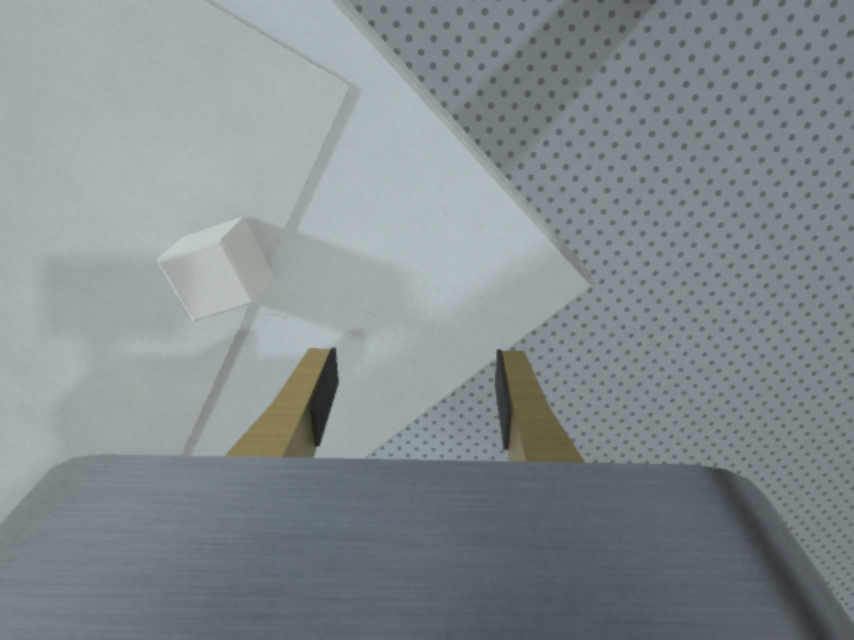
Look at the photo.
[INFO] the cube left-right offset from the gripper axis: 3.3 in to the left
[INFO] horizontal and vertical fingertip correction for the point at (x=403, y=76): 0.4 in to the left and 2.6 in up
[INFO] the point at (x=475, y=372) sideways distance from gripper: 1.0 in to the right
